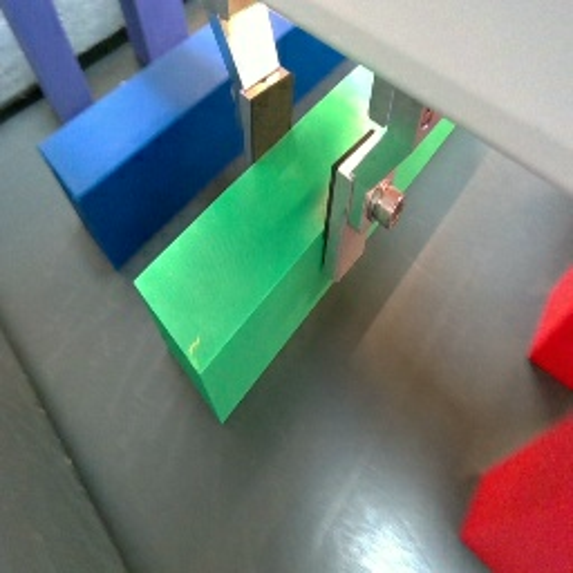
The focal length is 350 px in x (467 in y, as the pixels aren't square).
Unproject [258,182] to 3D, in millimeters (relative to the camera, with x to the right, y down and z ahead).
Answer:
(-9, -34, 150)

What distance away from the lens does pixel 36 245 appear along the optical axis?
176mm

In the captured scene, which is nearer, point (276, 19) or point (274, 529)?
point (274, 529)

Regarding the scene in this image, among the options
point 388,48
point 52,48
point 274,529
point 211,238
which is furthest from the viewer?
point 52,48

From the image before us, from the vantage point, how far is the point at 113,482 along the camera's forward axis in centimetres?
12.6

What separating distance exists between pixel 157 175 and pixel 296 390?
96mm

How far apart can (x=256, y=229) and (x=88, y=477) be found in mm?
94

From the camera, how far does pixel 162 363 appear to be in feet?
0.48

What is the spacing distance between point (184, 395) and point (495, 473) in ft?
0.37

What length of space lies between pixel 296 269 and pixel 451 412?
0.07 m

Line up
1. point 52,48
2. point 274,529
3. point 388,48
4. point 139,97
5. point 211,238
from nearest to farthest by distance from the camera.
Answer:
point 388,48 < point 274,529 < point 211,238 < point 139,97 < point 52,48

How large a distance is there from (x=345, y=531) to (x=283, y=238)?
0.267 ft

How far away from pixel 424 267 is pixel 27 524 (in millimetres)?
163

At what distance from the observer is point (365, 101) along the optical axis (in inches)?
6.81

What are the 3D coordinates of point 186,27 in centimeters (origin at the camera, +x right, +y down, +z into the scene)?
(-6.3, -13.3, 23.6)

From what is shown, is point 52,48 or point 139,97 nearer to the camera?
point 139,97

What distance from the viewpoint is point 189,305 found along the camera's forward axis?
12.5 centimetres

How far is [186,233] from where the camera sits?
5.44 inches

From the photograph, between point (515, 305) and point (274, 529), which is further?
point (515, 305)

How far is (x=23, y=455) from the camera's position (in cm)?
11.6

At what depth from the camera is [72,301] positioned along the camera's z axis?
161 mm

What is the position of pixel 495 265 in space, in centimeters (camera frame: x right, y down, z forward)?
(9.9, -0.8, 15.9)

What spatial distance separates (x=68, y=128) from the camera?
155mm
